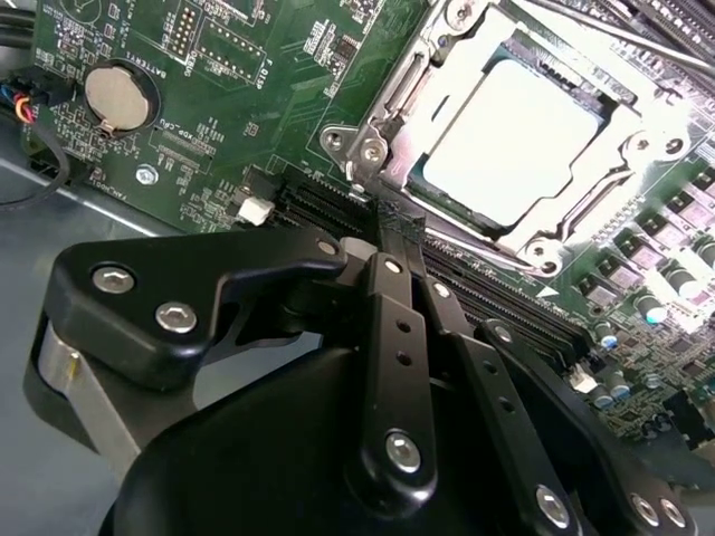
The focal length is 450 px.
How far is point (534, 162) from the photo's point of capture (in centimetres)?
14.0

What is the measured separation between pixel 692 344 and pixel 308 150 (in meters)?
0.178

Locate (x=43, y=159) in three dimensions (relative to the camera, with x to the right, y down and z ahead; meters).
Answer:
(-0.106, -0.036, 0.148)

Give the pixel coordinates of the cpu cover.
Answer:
[581, 229]

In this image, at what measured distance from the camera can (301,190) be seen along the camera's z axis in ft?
0.501

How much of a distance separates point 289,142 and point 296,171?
0.010 metres

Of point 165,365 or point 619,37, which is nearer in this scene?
point 165,365

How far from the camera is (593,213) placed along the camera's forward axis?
0.495 ft

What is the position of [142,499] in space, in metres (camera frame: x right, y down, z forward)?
(-0.025, 0.027, 0.051)

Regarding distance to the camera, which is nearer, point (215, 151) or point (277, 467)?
point (277, 467)

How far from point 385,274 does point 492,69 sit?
6.8 cm

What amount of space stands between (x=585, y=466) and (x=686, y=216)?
4.13 inches

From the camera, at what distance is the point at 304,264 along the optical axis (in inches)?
4.04

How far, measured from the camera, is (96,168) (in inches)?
6.28

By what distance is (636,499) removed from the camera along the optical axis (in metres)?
0.077

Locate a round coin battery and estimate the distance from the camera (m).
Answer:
(117, 97), 0.139 m

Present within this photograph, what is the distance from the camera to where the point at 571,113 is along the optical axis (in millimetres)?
130

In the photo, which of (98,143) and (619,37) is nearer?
(619,37)

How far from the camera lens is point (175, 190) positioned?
0.162 meters
